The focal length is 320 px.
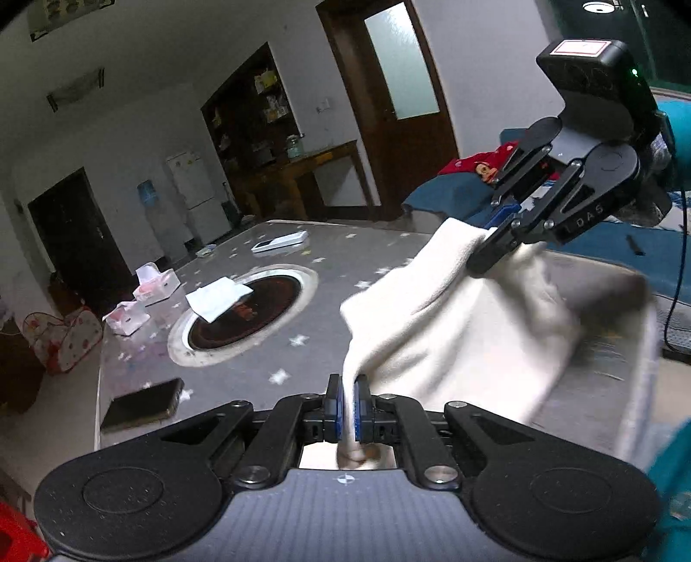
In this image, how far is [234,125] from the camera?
374.7 cm

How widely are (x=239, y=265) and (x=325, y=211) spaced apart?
2688mm

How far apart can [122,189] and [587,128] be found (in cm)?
505.5

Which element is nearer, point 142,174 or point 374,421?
point 374,421

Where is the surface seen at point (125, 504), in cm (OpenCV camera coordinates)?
(-4.0, 3.6, 3.9)

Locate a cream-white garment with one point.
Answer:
[454,328]

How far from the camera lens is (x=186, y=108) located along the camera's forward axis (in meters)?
3.785

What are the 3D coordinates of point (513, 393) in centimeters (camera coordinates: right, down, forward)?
(12.9, 6.9, 21.9)

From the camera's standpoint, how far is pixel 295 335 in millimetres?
442

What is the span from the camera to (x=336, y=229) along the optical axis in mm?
792

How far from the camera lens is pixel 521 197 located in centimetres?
20.8

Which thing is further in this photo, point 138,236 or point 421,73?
point 138,236

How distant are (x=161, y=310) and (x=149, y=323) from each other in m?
0.053

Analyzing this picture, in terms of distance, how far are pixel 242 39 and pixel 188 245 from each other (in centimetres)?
304.0

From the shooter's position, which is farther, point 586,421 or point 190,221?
point 190,221

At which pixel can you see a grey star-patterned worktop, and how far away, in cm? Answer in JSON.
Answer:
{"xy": [268, 346], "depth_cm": 43.8}

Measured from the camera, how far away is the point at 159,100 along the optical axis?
136.47 inches

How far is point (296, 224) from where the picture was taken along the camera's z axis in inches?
37.61

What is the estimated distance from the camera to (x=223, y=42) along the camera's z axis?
8.894 ft
